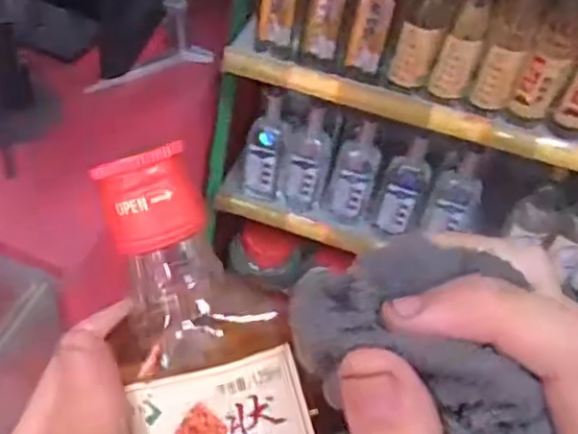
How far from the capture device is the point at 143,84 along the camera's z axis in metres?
1.163

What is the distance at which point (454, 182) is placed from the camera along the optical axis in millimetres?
1285

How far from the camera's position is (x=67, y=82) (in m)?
1.097

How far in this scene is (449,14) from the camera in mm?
986

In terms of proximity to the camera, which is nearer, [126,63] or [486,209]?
[126,63]

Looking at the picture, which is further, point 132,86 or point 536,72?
point 132,86

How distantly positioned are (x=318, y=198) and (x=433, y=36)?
445 millimetres

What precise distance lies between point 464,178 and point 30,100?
80.6 centimetres

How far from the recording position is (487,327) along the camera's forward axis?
162mm

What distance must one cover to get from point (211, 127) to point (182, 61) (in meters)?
0.147

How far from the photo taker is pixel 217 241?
1488 millimetres

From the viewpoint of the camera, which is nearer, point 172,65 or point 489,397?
point 489,397

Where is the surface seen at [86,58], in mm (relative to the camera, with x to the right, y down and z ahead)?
(-358, -281, 1109)

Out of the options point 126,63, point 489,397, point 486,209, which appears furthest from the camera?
point 486,209

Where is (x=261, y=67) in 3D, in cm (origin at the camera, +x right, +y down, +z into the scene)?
(-5.2, -26.7, 114.8)

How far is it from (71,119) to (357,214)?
1.948ft

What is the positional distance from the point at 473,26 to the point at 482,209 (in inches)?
15.87

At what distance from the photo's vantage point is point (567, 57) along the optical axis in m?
0.996

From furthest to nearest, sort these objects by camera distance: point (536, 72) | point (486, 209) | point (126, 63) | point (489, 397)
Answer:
point (486, 209) → point (126, 63) → point (536, 72) → point (489, 397)

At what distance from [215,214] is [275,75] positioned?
0.413 m

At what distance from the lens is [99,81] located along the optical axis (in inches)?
44.35

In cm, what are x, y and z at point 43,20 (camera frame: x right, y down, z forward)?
(-41.7, -33.4, 105.8)

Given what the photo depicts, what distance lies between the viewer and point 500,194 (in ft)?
4.069
